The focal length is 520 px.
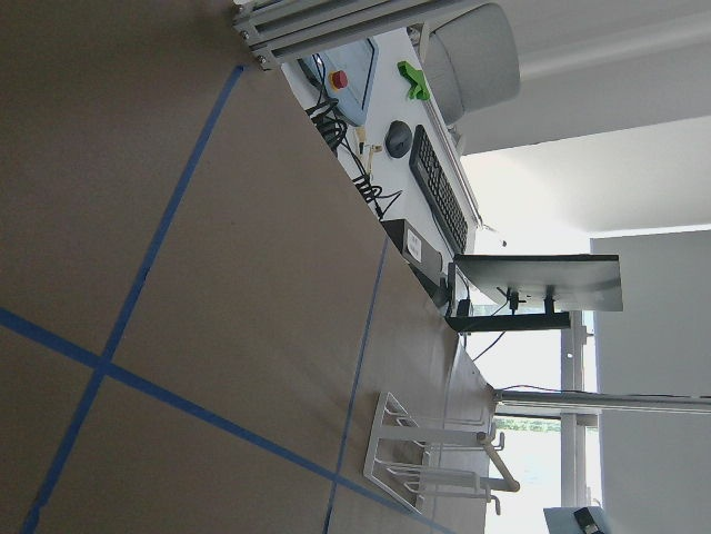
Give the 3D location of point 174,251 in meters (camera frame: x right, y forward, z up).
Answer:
(-0.163, 0.464, 0.016)

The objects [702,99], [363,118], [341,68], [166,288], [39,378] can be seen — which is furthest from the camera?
[702,99]

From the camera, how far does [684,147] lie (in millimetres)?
2139

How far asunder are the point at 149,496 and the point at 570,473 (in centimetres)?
253.7

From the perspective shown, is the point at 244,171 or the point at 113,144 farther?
the point at 244,171

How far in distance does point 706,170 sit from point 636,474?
1342 millimetres

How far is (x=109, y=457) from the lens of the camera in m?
0.394

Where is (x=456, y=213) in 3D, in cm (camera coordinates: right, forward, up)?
(29.9, 154.3, 17.0)

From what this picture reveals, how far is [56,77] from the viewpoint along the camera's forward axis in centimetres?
37.6

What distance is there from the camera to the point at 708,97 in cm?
201.1

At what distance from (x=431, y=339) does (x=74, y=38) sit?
2.660 ft

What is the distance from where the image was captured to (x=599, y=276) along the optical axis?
3.465 ft

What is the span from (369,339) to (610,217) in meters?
2.283

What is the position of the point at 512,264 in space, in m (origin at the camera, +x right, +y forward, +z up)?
(0.320, 1.057, 0.012)

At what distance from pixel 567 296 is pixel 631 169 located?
1.416m

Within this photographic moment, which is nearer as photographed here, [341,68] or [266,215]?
[266,215]

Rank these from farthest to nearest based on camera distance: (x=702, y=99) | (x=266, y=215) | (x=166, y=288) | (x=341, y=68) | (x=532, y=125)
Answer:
(x=532, y=125) → (x=702, y=99) → (x=341, y=68) → (x=266, y=215) → (x=166, y=288)

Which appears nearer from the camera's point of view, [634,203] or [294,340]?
[294,340]

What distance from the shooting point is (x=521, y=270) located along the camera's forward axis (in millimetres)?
1086

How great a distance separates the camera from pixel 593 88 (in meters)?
2.257

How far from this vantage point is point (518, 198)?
2655mm

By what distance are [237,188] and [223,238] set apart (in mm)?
59

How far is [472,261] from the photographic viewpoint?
1.085 metres
